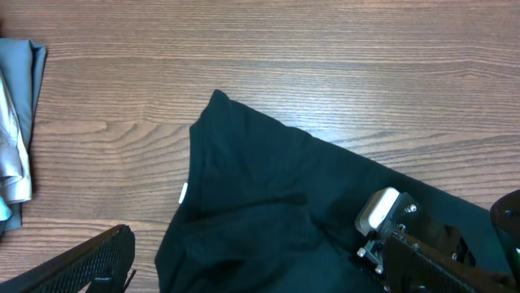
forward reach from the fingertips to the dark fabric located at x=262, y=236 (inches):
6.6
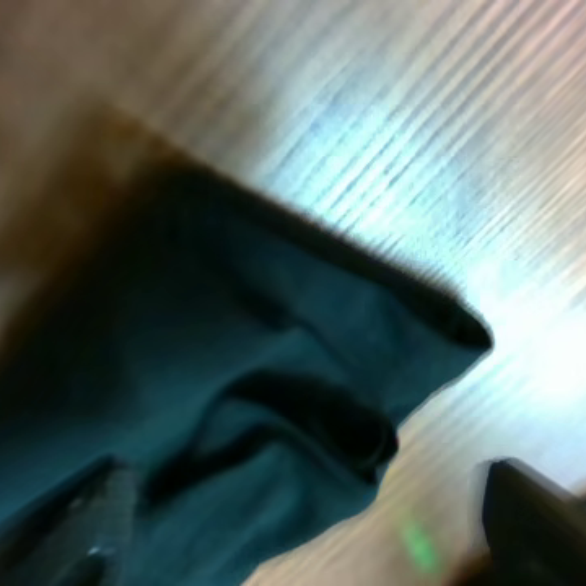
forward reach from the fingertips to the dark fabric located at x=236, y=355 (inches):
1.9
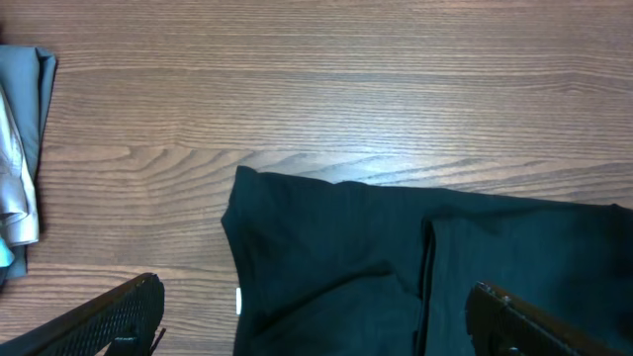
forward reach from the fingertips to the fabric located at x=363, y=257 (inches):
7.2
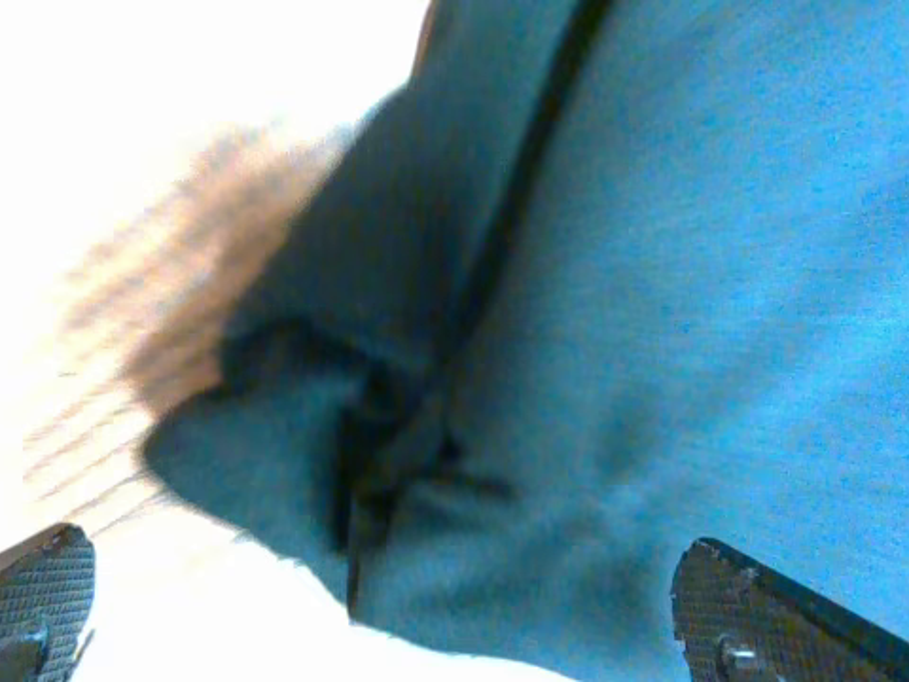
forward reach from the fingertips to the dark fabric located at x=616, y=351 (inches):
1.8
